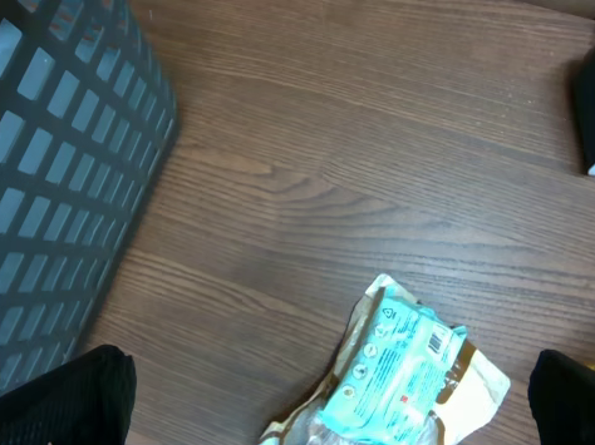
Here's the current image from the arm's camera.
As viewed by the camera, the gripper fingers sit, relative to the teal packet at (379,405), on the left.
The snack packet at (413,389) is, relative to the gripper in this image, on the right.
